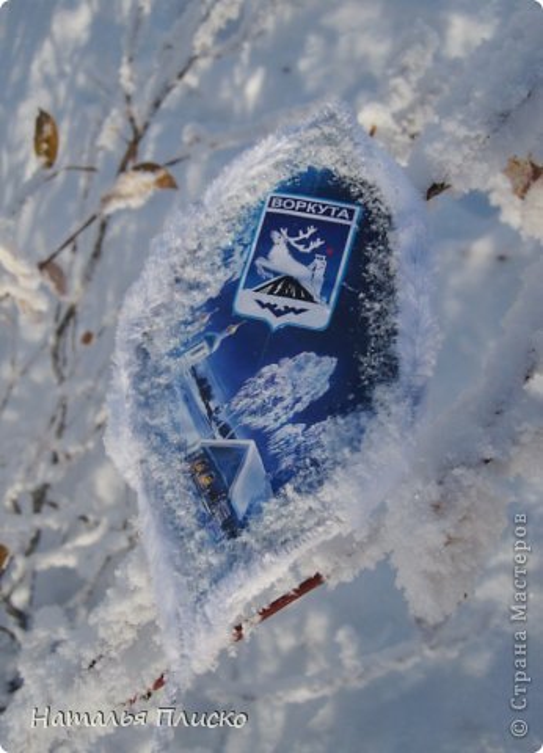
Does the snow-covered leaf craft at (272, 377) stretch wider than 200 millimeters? No.
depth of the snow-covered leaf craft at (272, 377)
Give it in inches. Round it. 12 inches.
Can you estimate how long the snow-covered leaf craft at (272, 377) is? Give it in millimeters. 170 millimeters.
